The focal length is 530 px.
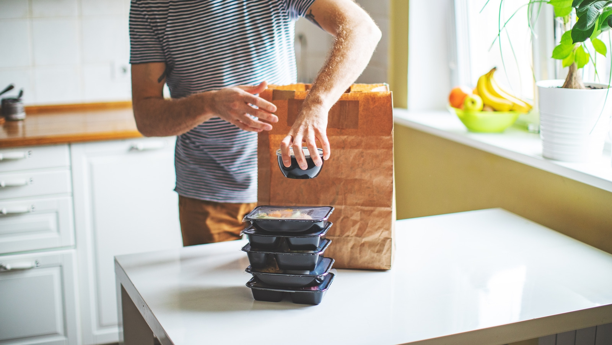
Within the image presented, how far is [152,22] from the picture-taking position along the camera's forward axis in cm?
143

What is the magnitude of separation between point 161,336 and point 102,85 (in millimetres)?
2162

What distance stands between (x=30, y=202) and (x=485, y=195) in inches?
66.9

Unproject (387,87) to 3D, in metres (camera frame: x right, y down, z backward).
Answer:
(0.16, -0.17, -1.07)

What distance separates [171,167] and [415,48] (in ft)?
3.74

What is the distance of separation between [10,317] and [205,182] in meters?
1.20

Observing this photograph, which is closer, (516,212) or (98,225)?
(516,212)

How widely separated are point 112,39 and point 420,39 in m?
1.56

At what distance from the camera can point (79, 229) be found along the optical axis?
7.17ft

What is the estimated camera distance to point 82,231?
86.3 inches

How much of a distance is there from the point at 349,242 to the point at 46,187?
1547 millimetres

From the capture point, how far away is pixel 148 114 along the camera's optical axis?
1.40 m

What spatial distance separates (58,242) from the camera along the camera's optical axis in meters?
2.16

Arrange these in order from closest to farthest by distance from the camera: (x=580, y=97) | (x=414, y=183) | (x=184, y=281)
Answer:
1. (x=184, y=281)
2. (x=580, y=97)
3. (x=414, y=183)

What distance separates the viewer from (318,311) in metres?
0.90

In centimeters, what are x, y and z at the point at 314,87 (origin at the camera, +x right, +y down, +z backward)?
(2, -16, -101)

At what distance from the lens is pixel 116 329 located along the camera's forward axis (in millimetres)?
2256

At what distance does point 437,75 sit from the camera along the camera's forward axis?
2205 mm

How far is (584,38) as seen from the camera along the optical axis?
1028 millimetres

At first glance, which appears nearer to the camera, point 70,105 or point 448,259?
point 448,259

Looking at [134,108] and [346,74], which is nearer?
[346,74]

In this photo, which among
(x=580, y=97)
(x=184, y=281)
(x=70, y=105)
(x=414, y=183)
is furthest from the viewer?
(x=70, y=105)

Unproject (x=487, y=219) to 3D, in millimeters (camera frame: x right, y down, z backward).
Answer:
(469, 123, -1384)
